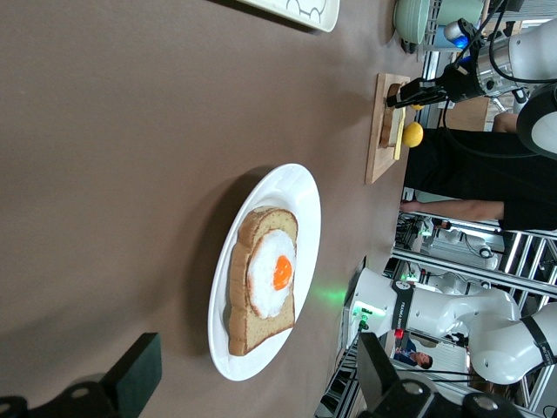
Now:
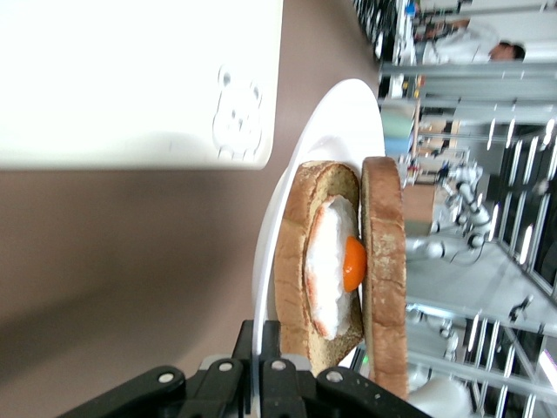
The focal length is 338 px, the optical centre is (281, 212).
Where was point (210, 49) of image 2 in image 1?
out of view
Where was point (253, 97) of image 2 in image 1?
out of view
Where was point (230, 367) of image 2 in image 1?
on the gripper
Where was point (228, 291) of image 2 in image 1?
hidden
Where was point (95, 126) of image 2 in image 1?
out of view
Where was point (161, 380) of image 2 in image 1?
on the gripper
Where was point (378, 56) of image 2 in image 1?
out of view
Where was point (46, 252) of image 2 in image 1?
[127, 82]
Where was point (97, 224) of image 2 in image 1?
[172, 60]
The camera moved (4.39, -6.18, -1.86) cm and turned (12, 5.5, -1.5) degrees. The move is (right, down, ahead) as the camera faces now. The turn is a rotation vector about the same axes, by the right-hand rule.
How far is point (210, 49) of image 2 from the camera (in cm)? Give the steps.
In image 1: out of view, so can't triangulate
Depth ≈ 33.1 cm
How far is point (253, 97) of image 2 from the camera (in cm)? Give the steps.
In image 1: out of view, so can't triangulate
Depth ≈ 42.2 cm
